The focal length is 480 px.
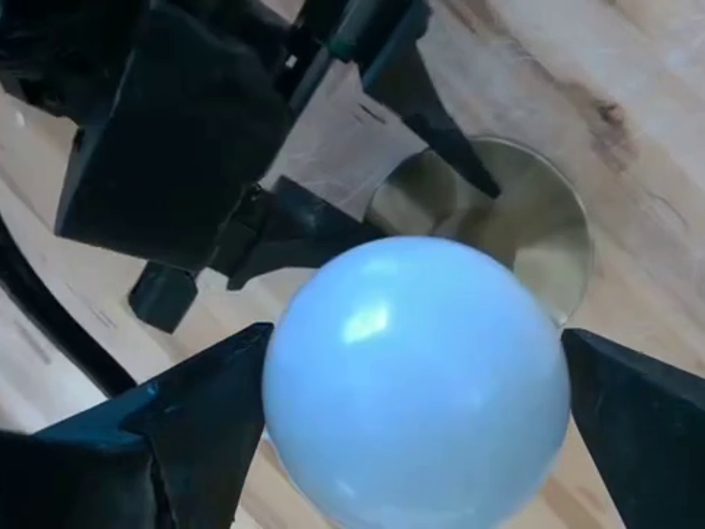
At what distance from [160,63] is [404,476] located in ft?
0.279

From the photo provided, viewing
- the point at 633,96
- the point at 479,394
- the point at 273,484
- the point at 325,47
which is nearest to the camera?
the point at 479,394

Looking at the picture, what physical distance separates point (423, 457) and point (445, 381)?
1.4 cm

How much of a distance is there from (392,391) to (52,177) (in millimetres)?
292

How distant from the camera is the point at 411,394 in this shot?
0.081 m

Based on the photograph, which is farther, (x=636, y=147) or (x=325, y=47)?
(x=636, y=147)

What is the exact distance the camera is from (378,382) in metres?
0.082

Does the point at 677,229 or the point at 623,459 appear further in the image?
the point at 677,229

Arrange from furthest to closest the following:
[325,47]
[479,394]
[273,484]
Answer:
[273,484] → [325,47] → [479,394]

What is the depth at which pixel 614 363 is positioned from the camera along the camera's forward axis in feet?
0.276

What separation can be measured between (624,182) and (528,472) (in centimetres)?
15.5

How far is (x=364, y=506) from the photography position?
8.5 centimetres

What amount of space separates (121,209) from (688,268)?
21.3 cm

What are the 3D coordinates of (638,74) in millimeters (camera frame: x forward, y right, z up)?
(184, 113, 75)

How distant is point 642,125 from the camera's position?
18.8cm

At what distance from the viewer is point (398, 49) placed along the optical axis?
0.471 ft

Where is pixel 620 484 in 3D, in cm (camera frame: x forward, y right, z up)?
(8.3, 4.8, -3.9)

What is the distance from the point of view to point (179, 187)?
99 mm

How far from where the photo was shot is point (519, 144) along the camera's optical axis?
0.204 m

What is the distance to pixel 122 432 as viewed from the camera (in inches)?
2.41

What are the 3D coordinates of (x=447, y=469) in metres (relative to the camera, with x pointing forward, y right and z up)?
(0.081, 0.017, -0.036)

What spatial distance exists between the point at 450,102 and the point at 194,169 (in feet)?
0.475

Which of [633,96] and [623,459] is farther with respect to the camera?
[633,96]
